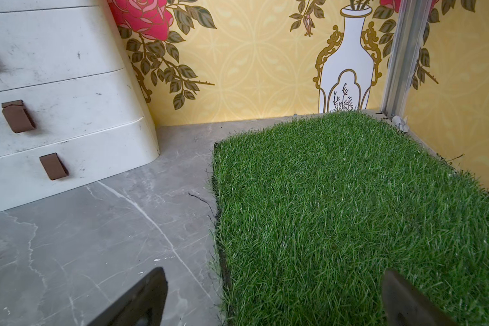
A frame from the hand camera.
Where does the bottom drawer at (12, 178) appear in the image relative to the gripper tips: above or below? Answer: In the image, the bottom drawer at (12, 178) is above the gripper tips.
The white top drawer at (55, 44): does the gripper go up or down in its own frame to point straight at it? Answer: In the gripper's frame, the vertical direction toward the white top drawer at (55, 44) is up.
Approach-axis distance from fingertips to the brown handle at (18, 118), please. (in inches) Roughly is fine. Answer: Still 9 in.
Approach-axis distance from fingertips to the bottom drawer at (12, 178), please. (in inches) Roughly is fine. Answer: Still 8 in.
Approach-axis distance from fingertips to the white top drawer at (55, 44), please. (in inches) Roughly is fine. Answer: Still 10 in.
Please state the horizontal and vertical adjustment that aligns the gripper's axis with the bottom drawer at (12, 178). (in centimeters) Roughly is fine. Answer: In the tool frame, pointing the fingers straight at the bottom drawer at (12, 178) calls for a shift of 38 cm to the left and 8 cm down.
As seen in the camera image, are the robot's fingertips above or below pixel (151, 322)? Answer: In the camera image, the robot's fingertips are above pixel (151, 322).
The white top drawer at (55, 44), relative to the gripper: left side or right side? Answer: I'm going with left.
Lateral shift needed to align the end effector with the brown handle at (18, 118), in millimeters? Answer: For the brown handle at (18, 118): 342 mm to the left.
